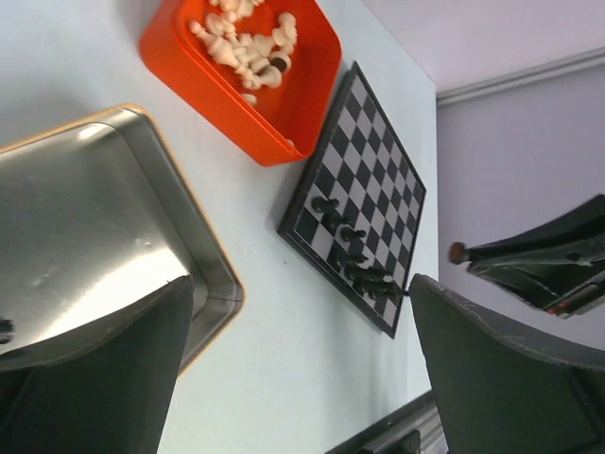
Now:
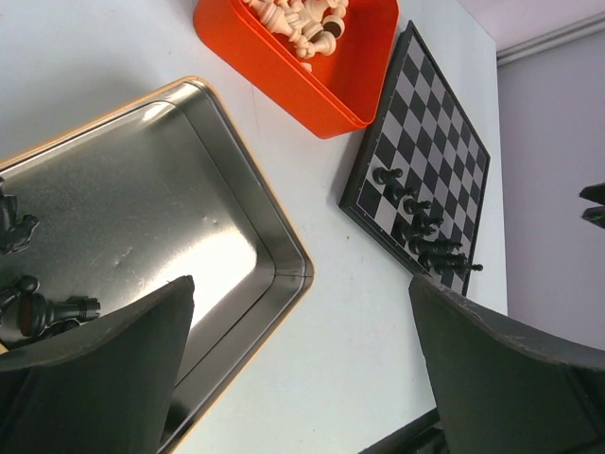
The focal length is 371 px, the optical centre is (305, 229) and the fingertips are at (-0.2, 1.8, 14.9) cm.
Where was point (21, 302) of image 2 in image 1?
out of view
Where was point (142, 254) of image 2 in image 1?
[67, 275]
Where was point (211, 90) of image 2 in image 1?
[150, 119]
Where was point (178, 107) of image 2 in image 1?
[116, 129]
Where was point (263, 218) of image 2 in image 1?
[198, 242]
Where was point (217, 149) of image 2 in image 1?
[155, 175]
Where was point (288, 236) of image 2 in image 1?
[221, 261]
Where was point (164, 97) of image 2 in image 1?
[102, 120]
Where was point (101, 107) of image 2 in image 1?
[32, 127]
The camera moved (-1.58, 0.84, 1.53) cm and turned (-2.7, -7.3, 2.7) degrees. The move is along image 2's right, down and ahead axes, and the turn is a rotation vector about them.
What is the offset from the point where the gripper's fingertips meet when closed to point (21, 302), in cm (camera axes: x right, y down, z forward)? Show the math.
Match in image 1: out of view, so can't triangulate
Estimated depth: about 20.4 cm
Right of the camera: about -15.9 cm
Down from the camera: about 4.0 cm
Offset = (right, down, depth) - fingertips = (-15.9, 4.0, 20.4) - (-0.2, 1.8, 14.9) = (-15.7, 2.2, 5.5) cm
Is that point where the fingertips would close? no
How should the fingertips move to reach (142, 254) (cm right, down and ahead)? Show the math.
Match in image 1: (67, 275)
Lens distortion: small, but the shift is too small to rely on once the turn is undone
Estimated depth: about 26.2 cm
Right of the camera = (x - centre x) * depth / focal length = (142 - 305) * 26.2 / 371 = -11.5 cm
Down from the camera = (y - centre y) * depth / focal length = (254 - 229) * 26.2 / 371 = 1.8 cm
Offset = (right, down, depth) - fingertips = (-11.5, 1.8, 26.2) - (-0.2, 1.8, 14.9) = (-11.3, 0.0, 11.3) cm
Is that point where the fingertips would close? no
